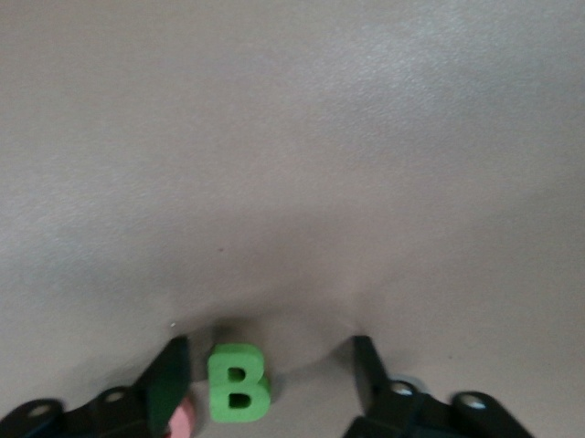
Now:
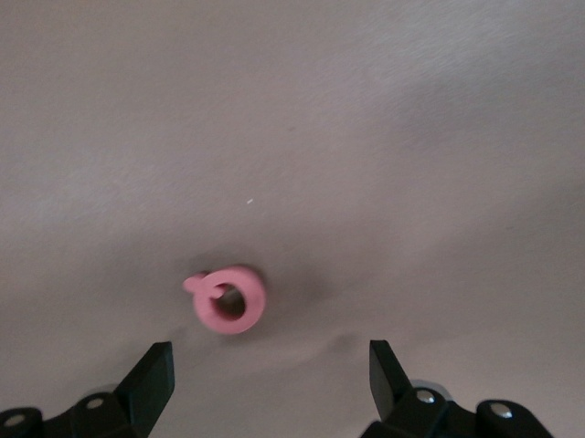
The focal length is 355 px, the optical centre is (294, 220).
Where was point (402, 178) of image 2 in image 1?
[342, 304]
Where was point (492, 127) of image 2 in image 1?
[436, 255]
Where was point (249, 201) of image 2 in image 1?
[174, 323]
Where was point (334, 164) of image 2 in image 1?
[268, 288]
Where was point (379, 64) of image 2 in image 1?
[319, 185]
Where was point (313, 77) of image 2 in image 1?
[247, 195]
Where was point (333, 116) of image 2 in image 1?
[267, 237]
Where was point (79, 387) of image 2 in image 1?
out of view
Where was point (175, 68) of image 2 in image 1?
[88, 176]
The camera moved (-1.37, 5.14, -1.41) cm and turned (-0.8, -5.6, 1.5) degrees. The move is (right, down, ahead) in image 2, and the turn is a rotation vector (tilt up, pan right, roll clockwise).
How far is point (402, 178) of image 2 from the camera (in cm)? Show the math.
Match in image 1: (342, 304)
Lens distortion: small
Corrected for the turn = (342, 304) rotated by (0.8, 5.6, -1.5) degrees = (380, 299)
Parallax in y = 299 - 178 = 121 px
Pixels from centre = 299 - 220 = 79 px
Depth = (focal length * move down - pixels from centre * move ahead) / parallax = (355 * 5.14 - 79 * (-1.41)) / 121 = (1824.7 - (-111.39)) / 121 = 1936.09 / 121 = 16.0 cm
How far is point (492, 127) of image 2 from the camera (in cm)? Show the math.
Match in image 1: (436, 255)
Lens distortion: small
Corrected for the turn = (436, 255) rotated by (0.8, 5.6, -1.5) degrees = (479, 247)
Parallax in y = 247 - 127 = 120 px
Pixels from centre = 247 - 220 = 27 px
Depth = (focal length * move down - pixels from centre * move ahead) / parallax = (355 * 5.14 - 27 * (-1.41)) / 120 = (1824.7 - (-38.07)) / 120 = 1862.77 / 120 = 15.5 cm
